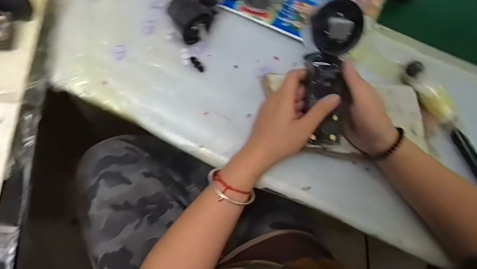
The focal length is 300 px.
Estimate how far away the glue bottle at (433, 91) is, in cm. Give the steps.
Opposite edges: (404, 67), (455, 125)
Real span ≈ 10.9 cm
Span in pixels = sqrt((455 - 404)^2 + (125 - 67)^2) = 77 px
Depth = focal length * real span / span in pixels = 300 * 10.9 / 77 = 42.5 cm
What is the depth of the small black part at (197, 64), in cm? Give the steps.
Opposite edges: (190, 56), (203, 71)
Real span ≈ 2.8 cm
Span in pixels = sqrt((203 - 190)^2 + (71 - 56)^2) = 20 px
Depth = focal length * real span / span in pixels = 300 * 2.8 / 20 = 42.0 cm
